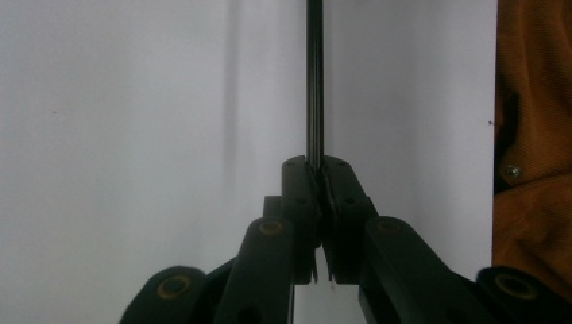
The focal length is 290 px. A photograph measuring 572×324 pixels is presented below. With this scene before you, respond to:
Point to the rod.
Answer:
(313,81)

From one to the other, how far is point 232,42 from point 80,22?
0.264 ft

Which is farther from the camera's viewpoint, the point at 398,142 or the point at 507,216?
the point at 507,216

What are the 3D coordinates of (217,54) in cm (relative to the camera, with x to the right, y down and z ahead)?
(-3.7, -5.8, 15.7)

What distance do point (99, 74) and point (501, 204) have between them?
0.272m

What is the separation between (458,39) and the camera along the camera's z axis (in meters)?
0.165

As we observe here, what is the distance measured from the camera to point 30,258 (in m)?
0.145

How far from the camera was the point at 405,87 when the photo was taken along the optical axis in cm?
16.2

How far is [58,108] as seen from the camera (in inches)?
5.91

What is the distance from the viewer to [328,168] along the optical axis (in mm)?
106

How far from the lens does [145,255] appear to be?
0.489 feet

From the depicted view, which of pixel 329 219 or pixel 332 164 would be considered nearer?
pixel 329 219

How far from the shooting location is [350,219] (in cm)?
7.8

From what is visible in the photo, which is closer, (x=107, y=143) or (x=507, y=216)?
(x=107, y=143)

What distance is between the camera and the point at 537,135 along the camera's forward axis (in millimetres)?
202

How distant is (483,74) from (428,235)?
96 millimetres

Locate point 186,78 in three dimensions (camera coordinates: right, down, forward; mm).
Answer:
(-53, -44, 155)

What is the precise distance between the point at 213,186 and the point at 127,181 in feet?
0.145
